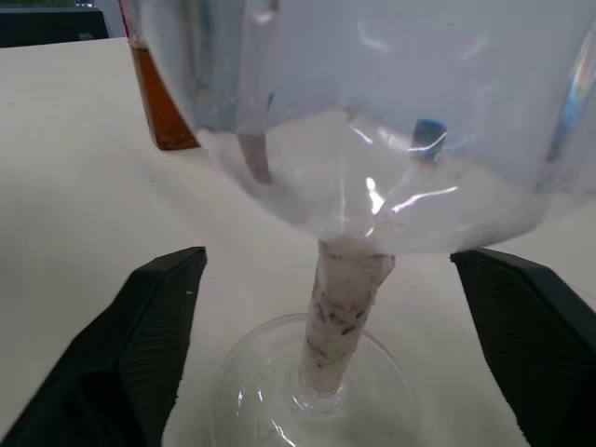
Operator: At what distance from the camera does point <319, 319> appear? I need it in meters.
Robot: The depth is 0.096 meters.
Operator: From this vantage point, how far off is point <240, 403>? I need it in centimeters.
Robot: Depth: 12.6 centimeters.
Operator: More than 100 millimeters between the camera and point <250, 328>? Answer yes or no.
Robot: Yes
